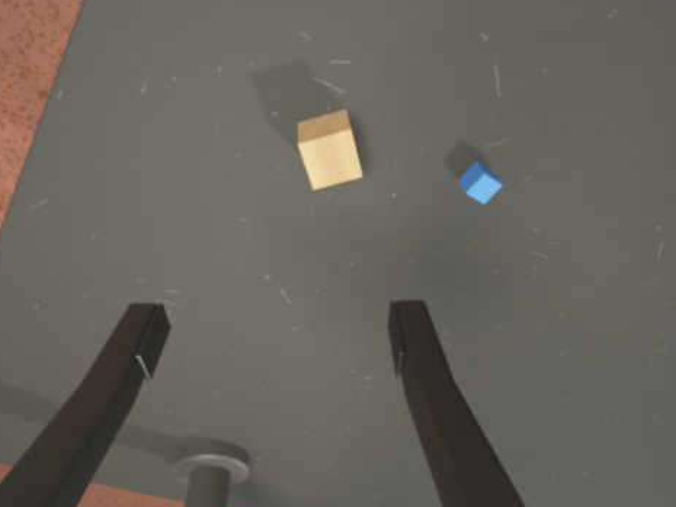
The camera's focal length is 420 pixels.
Prompt: For this image, determine the depth of the point at 422,233.
(A) 44 cm
(B) 63 cm
(C) 31 cm
Response: (C) 31 cm

Prompt: Find the distance between the point at 137,243 and the camera.
(A) 30 cm
(B) 44 cm
(C) 20 cm
(D) 14 cm
Response: (A) 30 cm

Prompt: Could you figure out which of the cube at 329,150 and the block at 480,182 is farther away?
(A) the cube
(B) the block
Response: (B) the block

